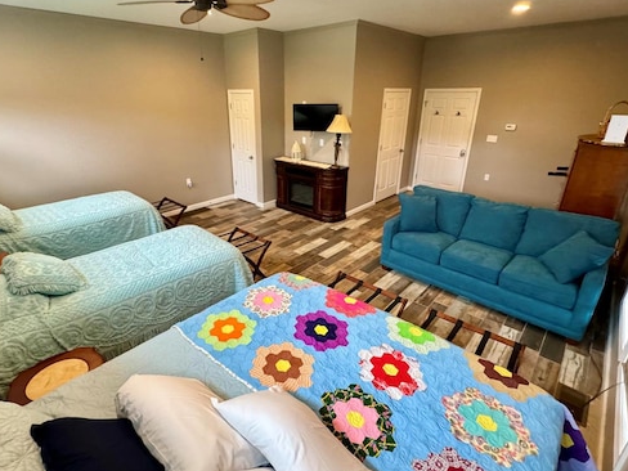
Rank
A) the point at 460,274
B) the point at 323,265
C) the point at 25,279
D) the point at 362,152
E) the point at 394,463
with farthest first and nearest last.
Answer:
the point at 362,152 > the point at 323,265 > the point at 460,274 > the point at 25,279 > the point at 394,463

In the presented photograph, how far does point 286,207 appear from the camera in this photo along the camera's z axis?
5295mm

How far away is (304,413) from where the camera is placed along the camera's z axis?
1212 mm

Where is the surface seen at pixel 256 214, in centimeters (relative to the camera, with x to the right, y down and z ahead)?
(-95, -36, 511)

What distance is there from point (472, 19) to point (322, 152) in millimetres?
2456

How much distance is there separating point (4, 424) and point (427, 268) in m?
3.05

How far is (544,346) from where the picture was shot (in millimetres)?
2609

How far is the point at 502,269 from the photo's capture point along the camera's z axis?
283 centimetres

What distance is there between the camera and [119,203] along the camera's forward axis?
11.1 feet

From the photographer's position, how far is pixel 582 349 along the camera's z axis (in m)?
2.60

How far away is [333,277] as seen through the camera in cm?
339

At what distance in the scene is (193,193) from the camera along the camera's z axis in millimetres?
5136

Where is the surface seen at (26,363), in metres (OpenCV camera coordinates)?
(-1.52, 0.67, 1.62)

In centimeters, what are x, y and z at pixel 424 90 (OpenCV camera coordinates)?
(187, -253, 562)

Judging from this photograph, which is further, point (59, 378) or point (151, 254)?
point (151, 254)

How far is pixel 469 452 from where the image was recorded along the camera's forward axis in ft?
4.14

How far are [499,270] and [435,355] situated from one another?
1522 millimetres

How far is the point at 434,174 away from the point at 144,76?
494cm

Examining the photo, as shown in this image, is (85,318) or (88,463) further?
(85,318)

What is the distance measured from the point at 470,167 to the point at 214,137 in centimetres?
428

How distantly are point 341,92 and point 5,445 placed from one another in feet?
14.8

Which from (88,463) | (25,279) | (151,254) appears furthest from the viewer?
(151,254)

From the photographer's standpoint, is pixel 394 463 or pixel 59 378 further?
pixel 59 378
